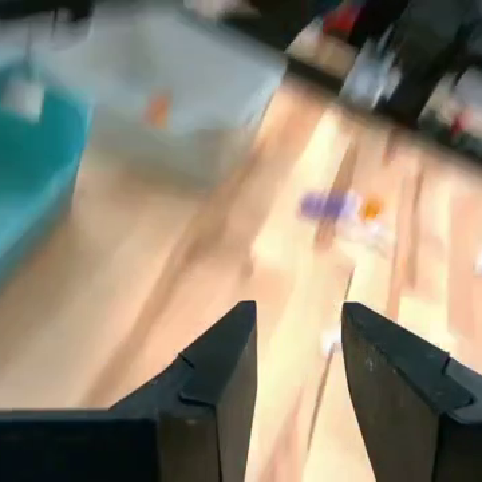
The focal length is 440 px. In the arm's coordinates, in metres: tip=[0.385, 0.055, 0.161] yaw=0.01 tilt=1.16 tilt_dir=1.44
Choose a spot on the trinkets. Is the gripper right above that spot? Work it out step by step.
Trinkets: at (346, 206)
Where the gripper would land: below the picture
Error right in the picture ≈ 0.125 m
Error up in the picture ≈ 0.268 m
Picture right, in the arm's axes = (cos(yaw), sin(yaw)) = (cos(0.01), sin(0.01)) = (1.000, 0.010)
Picture up, in the arm's axes = (-sin(yaw), cos(yaw)) = (-0.010, 1.000)
Move = error right × picture right + error up × picture up = 0.125 × (1.000, 0.010) + 0.268 × (-0.010, 1.000) = (0.122, 0.269) m
Goal = tip + move = (0.385, 0.055) + (0.122, 0.269) = (0.507, 0.324) m
Distance to move = √(0.122² + 0.269²) = 0.295 m
Lined up (within 0.02 m)? 0.295 ≥ 0.02, so no
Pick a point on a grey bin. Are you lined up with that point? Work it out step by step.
Grey bin: at (172, 86)
Where the gripper would land: below the picture
Error right in the picture ≈ -0.068 m
Error up in the picture ≈ 0.385 m
Picture right, in the arm's axes = (cos(yaw), sin(yaw)) = (cos(0.01), sin(0.01)) = (1.000, 0.010)
Picture up, in the arm's axes = (-sin(yaw), cos(yaw)) = (-0.010, 1.000)
Move = error right × picture right + error up × picture up = -0.068 × (1.000, 0.010) + 0.385 × (-0.010, 1.000) = (-0.072, 0.384) m
Goal = tip + move = (0.385, 0.055) + (-0.072, 0.384) = (0.313, 0.439) m
Distance to move = √((-0.072)² + 0.384²) = 0.391 m
Lined up (within 0.02 m)? 0.391 ≥ 0.02, so no
